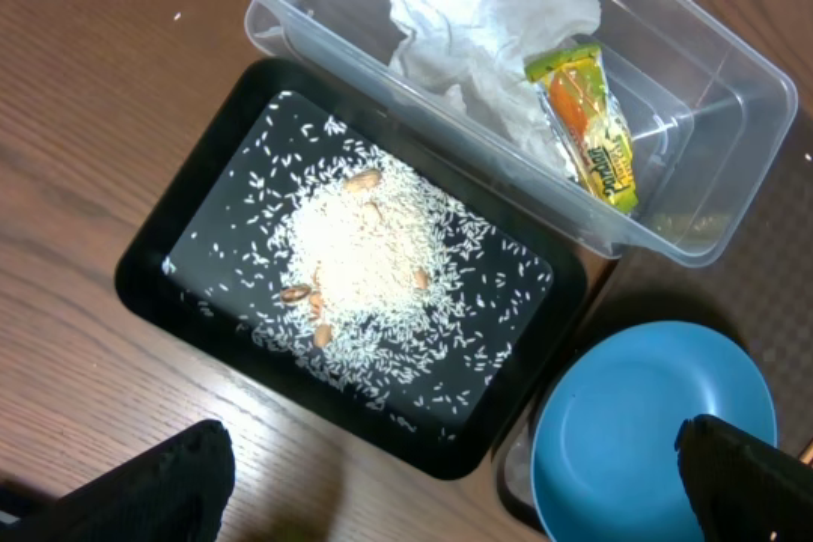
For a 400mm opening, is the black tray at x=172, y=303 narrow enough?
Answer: Yes.
